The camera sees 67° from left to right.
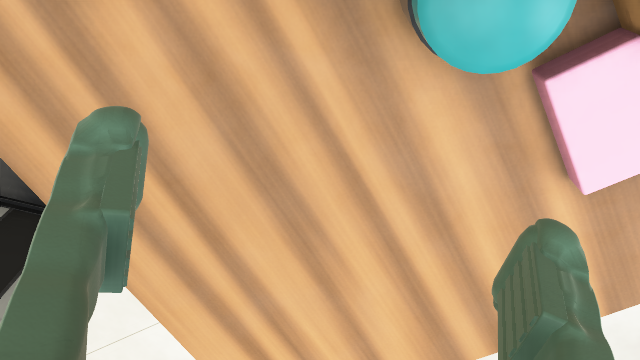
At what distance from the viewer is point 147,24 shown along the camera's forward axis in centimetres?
27.0

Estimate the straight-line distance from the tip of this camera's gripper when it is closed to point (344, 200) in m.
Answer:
0.186

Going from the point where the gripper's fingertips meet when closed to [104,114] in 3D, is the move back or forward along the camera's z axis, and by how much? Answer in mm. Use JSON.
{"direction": "back", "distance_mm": 22}

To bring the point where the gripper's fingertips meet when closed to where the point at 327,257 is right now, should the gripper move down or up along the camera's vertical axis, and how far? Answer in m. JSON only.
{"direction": "down", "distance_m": 0.047}

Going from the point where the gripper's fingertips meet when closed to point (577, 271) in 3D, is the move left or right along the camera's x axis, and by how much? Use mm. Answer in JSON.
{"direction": "right", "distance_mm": 60}

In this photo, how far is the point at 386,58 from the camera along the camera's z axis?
0.902ft

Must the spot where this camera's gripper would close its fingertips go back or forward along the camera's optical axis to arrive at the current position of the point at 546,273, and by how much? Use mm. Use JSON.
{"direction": "back", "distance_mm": 20}

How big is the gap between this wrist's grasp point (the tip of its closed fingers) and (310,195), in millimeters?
184

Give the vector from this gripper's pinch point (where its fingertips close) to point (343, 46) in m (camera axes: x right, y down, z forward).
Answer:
(0.010, -0.082, 0.137)

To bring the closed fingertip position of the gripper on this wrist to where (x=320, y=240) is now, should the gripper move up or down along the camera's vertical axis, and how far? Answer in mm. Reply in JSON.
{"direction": "down", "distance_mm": 34}

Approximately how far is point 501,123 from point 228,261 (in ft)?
0.670

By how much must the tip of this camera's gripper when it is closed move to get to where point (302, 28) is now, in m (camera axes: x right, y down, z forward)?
(-0.013, -0.091, 0.133)

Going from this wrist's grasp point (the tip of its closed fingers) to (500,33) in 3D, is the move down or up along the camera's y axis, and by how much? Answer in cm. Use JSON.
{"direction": "up", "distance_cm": 7.0}

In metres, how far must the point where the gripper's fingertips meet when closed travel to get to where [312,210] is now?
0.190

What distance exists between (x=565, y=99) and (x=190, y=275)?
0.269 m

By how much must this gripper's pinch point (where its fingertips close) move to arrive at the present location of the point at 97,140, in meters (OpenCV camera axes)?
(-0.054, -0.017, -0.025)

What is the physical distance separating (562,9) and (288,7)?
13.4 cm

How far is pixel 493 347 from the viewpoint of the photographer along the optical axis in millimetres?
381

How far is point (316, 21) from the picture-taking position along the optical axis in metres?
0.266

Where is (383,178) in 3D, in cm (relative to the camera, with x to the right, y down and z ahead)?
(4.1, -0.1, 31.2)
